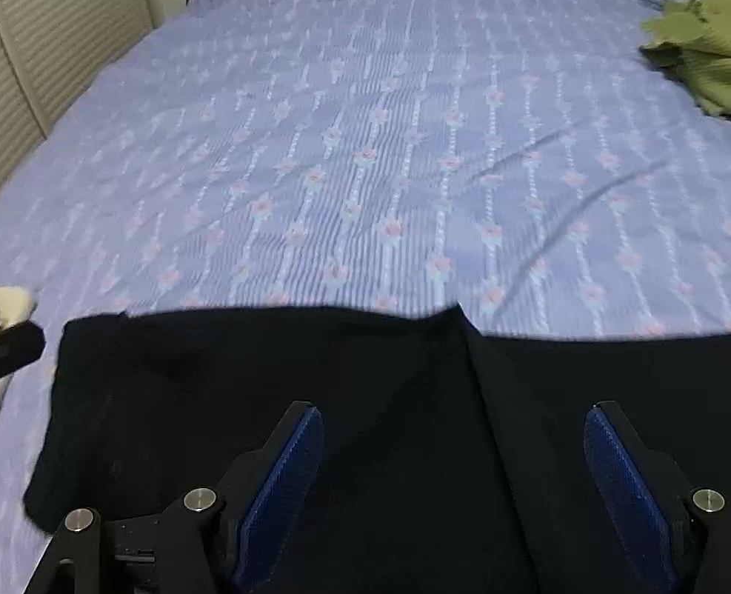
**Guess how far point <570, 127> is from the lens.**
Point <570, 127> sits about 21.1 inches away.

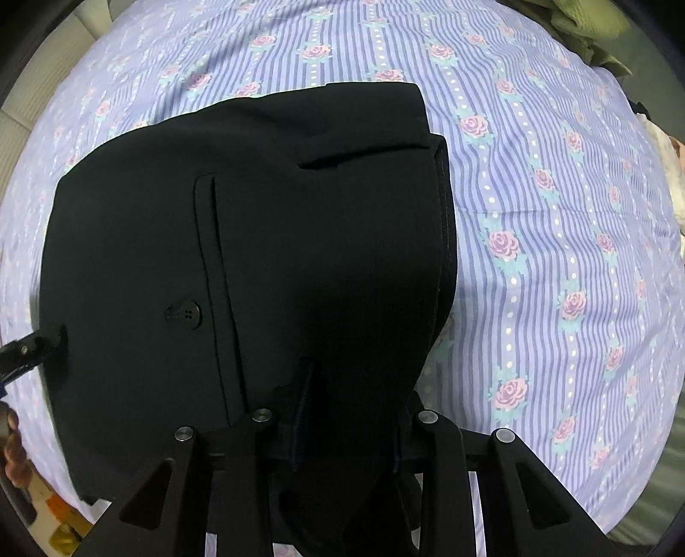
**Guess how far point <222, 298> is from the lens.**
Point <222, 298> sits about 5.2 inches away.

